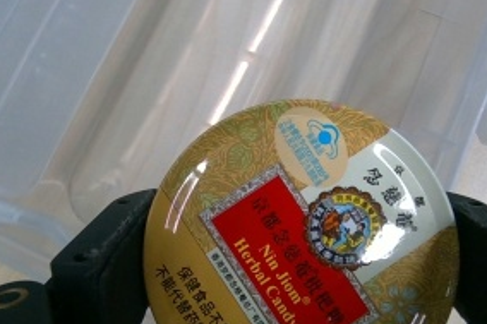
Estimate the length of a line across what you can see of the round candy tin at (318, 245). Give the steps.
True size ~ 6.6 cm
Opposite edges: (146, 245), (456, 245)
Size in the image = 456 - 146 = 310 px
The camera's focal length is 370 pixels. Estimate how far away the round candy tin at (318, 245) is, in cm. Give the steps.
Depth = focal length * true size / size in the image = 370 * 6.6 / 310 = 7.9 cm
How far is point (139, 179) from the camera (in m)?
0.234
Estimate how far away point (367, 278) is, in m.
0.076
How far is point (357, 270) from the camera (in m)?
0.076
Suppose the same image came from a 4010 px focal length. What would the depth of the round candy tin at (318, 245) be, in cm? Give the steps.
Depth = focal length * true size / size in the image = 4010 * 6.6 / 310 = 85.4 cm
